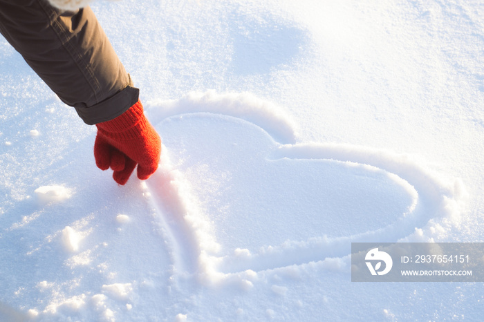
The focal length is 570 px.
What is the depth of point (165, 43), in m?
1.402
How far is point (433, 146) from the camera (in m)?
1.159
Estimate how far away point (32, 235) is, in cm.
104.8
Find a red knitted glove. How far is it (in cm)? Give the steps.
Position in the image: (128, 145)
Opposite edges: (124, 184), (137, 101)
Apparent size = √((137 − 124)² + (184 − 101)²) = 84 px
Actual size ≈ 15.9 cm
Depth = focal length × actual size ÷ apparent size = 570 × 15.9 ÷ 84 = 107.9 cm
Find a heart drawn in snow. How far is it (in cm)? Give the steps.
Position in the image: (278, 188)
Opposite edges: (148, 180), (458, 213)
Apparent size = √((458 − 148)² + (213 − 180)²) = 312 px
Actual size ≈ 59.3 cm
Depth = focal length × actual size ÷ apparent size = 570 × 59.3 ÷ 312 = 108.3 cm
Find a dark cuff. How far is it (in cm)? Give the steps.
Position in the image: (109, 106)
Opposite edges: (82, 119), (139, 93)
Apparent size = √((139 − 82)² + (119 − 93)²) = 63 px
Actual size ≈ 10.7 cm
Depth = focal length × actual size ÷ apparent size = 570 × 10.7 ÷ 63 = 96.8 cm
